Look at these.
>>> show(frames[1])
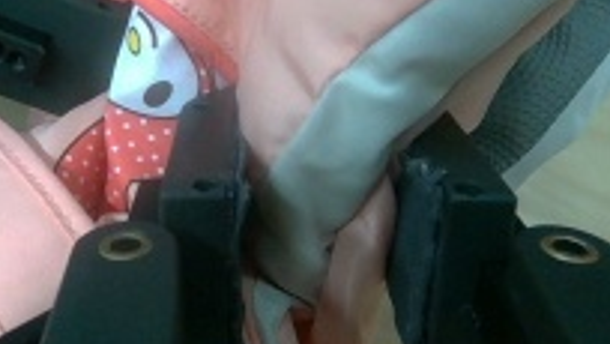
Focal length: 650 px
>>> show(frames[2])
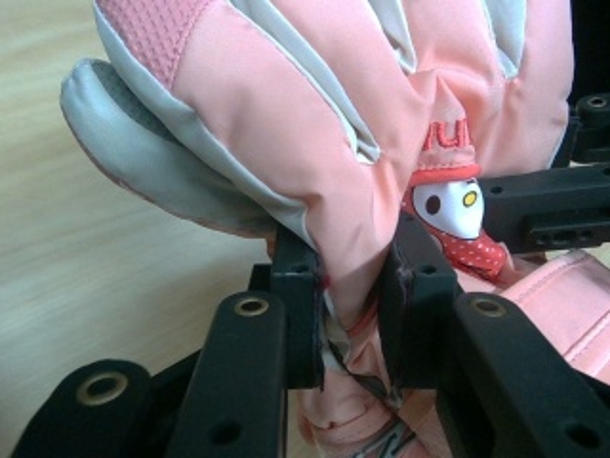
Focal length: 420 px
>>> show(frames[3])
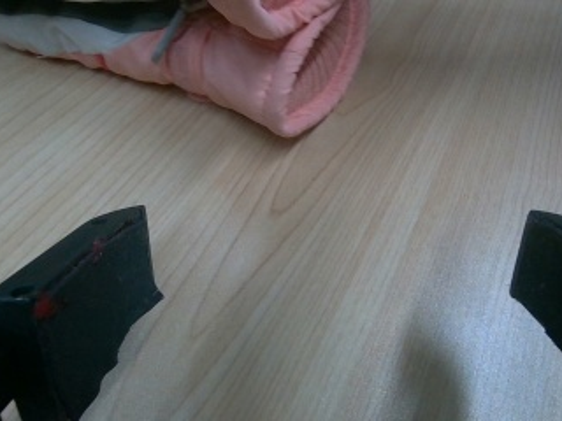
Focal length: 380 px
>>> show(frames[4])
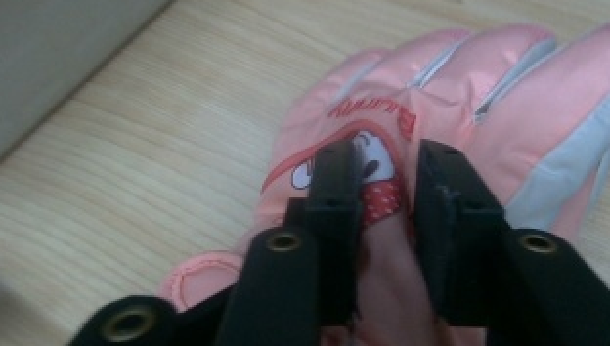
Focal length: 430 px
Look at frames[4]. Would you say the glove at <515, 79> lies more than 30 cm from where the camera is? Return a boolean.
false

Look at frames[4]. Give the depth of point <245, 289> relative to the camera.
I'd say 6.1 cm.

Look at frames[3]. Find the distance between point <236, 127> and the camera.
Approximately 16.6 cm.

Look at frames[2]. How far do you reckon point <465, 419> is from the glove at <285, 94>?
Roughly 6.6 cm in a straight line.

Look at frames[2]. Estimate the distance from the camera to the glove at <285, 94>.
Approximately 7.7 cm.

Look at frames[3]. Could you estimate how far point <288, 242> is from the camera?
Maybe 13.3 cm.

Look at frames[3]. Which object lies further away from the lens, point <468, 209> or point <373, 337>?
My answer is point <468, 209>.

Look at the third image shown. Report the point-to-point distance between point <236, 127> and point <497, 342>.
~12.6 cm

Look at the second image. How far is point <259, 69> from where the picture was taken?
I'd say 7.6 cm.

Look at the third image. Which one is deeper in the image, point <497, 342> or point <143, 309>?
Point <497, 342> is the more distant one.

